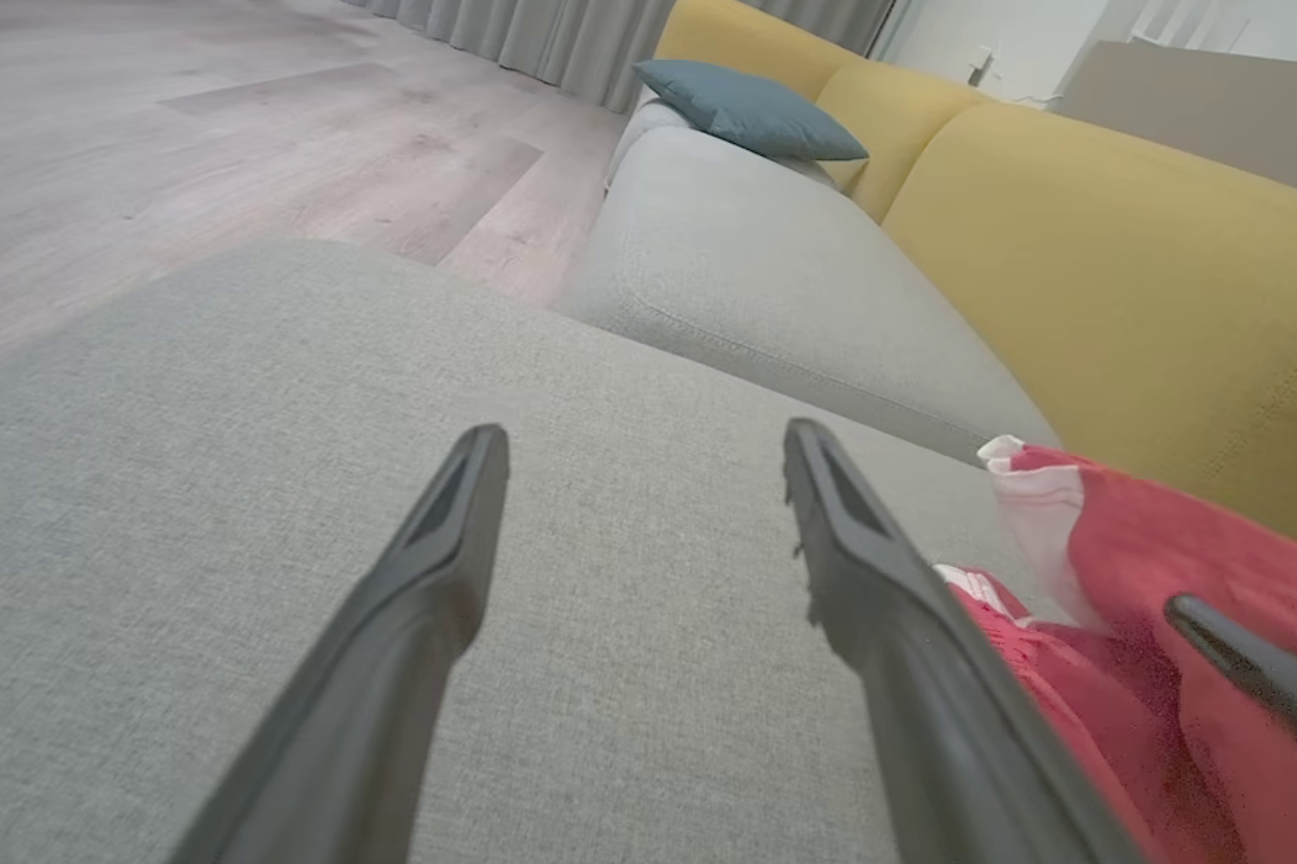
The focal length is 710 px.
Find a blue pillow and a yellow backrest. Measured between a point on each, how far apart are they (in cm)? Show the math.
Blue pillow: at (751, 112), depth ≈ 168.7 cm
Yellow backrest: at (1166, 293), depth ≈ 78.0 cm
Offset across the image ≈ 63.2 cm
Depth offset = 168.7 − 78.0 = 90.7 cm
Straight-line distance = √(offset across the image² + depth offset²) = √(63.2² + 90.7²) = 110.5 cm
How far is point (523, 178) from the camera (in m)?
2.05
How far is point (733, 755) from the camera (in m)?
0.24
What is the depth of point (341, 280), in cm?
43.4
